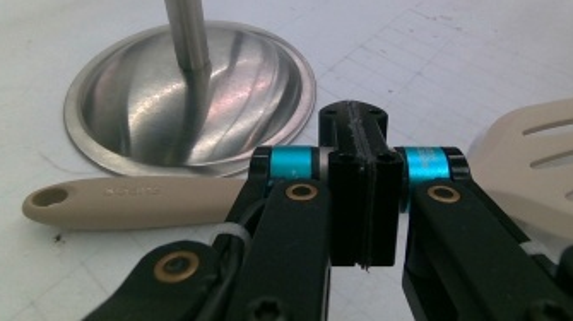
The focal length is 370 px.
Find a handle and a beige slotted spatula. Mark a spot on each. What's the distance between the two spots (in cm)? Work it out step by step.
Handle: at (112, 204), depth ≈ 15.6 cm
Beige slotted spatula: at (532, 185), depth ≈ 17.3 cm
Difference across the image ≈ 18.8 cm
Depth difference = 17.3 - 15.6 = 1.7 cm
Total distance = √(difference across the image² + depth difference²) = √(18.8² + 1.7²) = 18.9 cm
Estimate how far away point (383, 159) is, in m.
0.070
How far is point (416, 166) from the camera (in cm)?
7.5
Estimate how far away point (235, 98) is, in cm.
22.2
